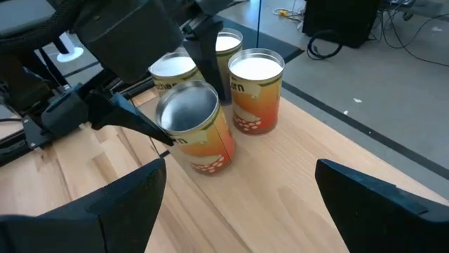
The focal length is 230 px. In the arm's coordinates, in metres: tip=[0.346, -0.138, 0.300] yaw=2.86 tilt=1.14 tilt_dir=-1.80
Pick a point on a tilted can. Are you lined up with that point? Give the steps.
Tilted can: pixel (191, 133)
Going straight down, the gripper lands: below the picture
Error right in the picture ≈ -0.050 m
Error up in the picture ≈ 0.087 m
Picture right, in the arm's axes = (cos(yaw), sin(yaw)) = (cos(2.86), sin(2.86)) = (-0.961, 0.278)
Picture up, in the arm's axes = (-sin(yaw), cos(yaw)) = (-0.278, -0.961)
Move = error right × picture right + error up × picture up = -0.050 × (-0.961, 0.278) + 0.087 × (-0.278, -0.961) = (0.024, -0.098) m
Goal = tip + move = (0.346, -0.138) + (0.024, -0.098) = (0.370, -0.236) m
Length of the move = √(0.024² + (-0.098)²) = 0.101 m
Lined up (within 0.02 m)? 0.101 ≥ 0.02, so no
